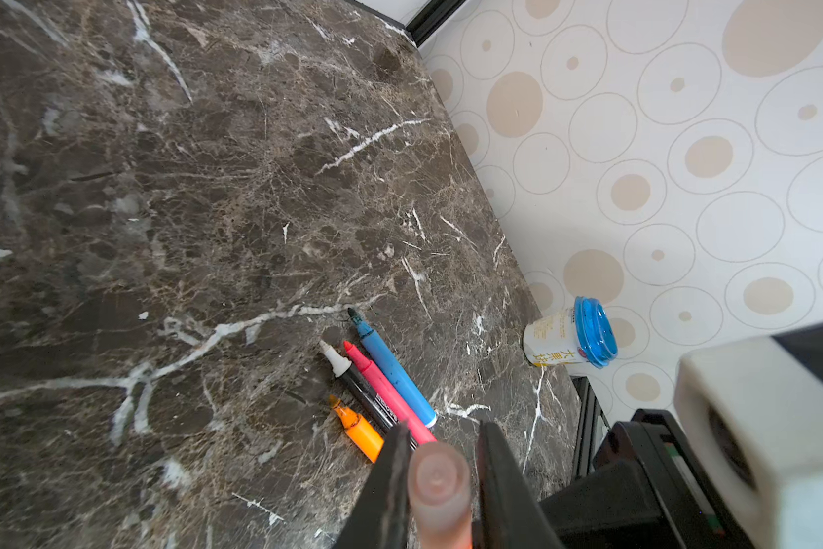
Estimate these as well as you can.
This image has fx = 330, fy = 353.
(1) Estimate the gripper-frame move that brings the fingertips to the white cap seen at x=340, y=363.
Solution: Left by 7.5 cm, down by 8.9 cm and forward by 12.1 cm
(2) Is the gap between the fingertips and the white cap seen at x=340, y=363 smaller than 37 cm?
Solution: Yes
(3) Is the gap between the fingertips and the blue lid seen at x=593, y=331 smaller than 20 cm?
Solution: No
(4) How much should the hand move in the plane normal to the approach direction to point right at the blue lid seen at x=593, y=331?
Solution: Right by 20.1 cm and down by 19.8 cm
